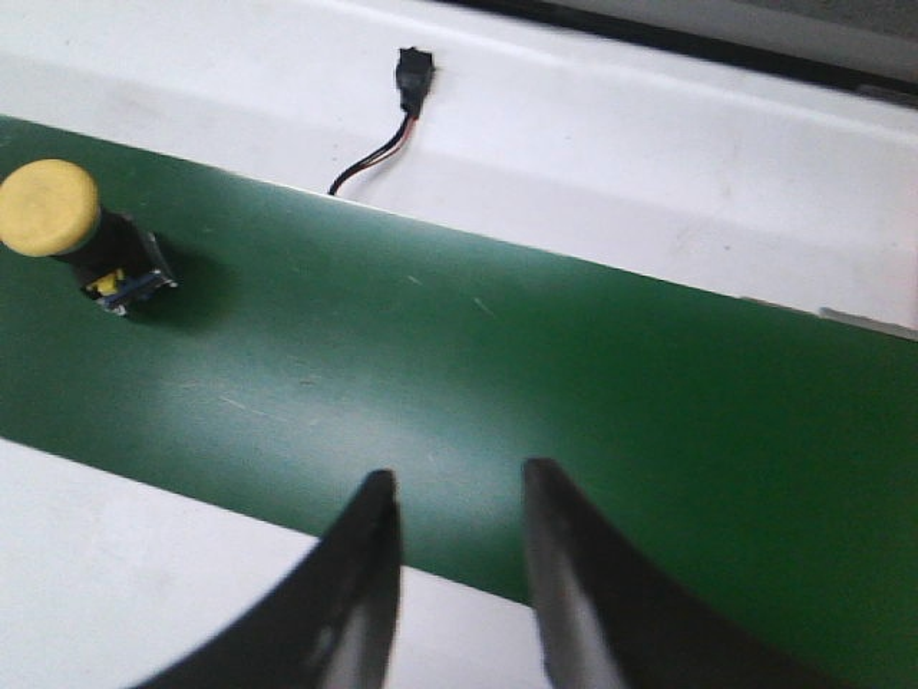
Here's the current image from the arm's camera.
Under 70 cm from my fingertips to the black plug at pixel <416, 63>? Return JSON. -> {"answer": true}
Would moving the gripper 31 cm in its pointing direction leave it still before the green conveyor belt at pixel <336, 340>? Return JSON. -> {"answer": false}
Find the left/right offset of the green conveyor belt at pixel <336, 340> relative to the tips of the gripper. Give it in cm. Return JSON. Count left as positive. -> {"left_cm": 5.7}
